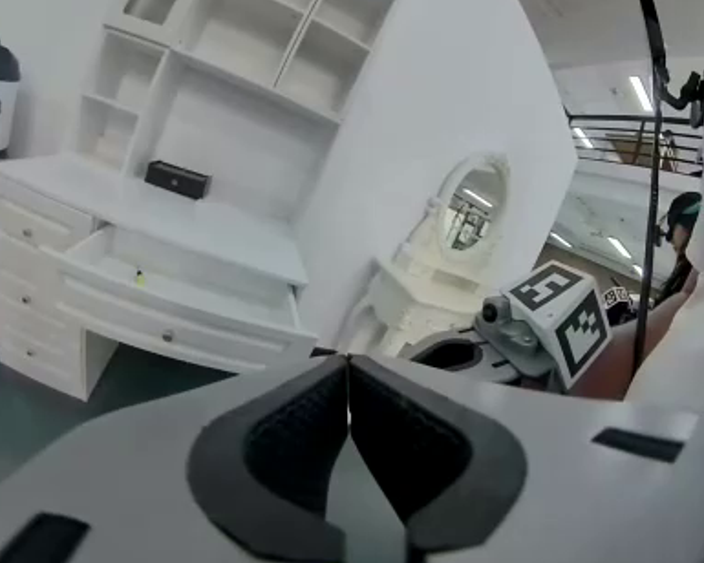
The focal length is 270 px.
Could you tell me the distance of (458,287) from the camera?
1565 millimetres

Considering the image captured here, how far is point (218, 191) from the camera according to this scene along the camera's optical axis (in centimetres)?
104.8

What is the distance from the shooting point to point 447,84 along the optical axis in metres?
1.107

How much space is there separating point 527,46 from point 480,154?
0.822 m

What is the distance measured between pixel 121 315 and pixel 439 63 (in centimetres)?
154.3

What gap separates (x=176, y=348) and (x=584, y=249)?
706.4 centimetres

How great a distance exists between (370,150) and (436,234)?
1.949 ft

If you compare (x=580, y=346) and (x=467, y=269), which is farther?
(x=467, y=269)

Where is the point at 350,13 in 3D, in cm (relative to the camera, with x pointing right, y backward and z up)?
(-0.6, -83.6, 113.6)

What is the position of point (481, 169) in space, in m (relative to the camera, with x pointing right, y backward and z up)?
(0.751, -1.396, 0.618)

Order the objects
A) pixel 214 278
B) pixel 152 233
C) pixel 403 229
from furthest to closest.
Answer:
pixel 403 229 → pixel 214 278 → pixel 152 233

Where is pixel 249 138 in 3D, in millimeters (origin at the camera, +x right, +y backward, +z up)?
(-428, -988, 577)

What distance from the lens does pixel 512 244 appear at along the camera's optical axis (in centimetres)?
174.2

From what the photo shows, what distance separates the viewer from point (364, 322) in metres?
1.539

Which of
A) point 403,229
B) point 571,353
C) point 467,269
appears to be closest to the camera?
point 571,353

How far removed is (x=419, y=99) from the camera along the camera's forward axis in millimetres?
1103

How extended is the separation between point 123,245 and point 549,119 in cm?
233.4

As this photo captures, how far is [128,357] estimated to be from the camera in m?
1.034

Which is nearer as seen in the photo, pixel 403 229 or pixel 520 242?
pixel 403 229

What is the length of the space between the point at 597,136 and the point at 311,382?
5370 millimetres

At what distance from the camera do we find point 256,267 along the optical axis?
2.365 ft

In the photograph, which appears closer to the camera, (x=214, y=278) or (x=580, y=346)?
(x=580, y=346)

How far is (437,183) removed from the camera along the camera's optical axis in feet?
4.466
